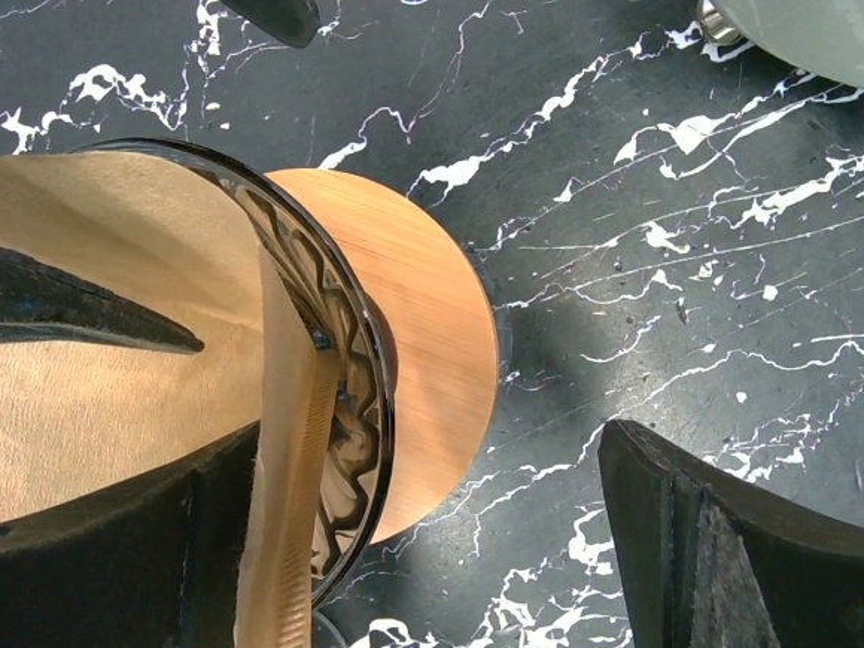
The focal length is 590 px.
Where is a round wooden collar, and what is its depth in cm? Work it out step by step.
Location: (410, 267)
Endpoints: (361, 178), (450, 490)
Apparent span = √((450 − 361)² + (490 − 178)²) = 324 px
Physical span ≈ 9.8 cm
Depth = focal length × physical span ÷ apparent span = 590 × 9.8 ÷ 324 = 17.8 cm
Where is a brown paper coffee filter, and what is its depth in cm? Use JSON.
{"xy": [90, 416], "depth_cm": 14.9}
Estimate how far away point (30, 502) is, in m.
0.143
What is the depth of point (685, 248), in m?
0.267
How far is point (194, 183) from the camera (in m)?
0.120
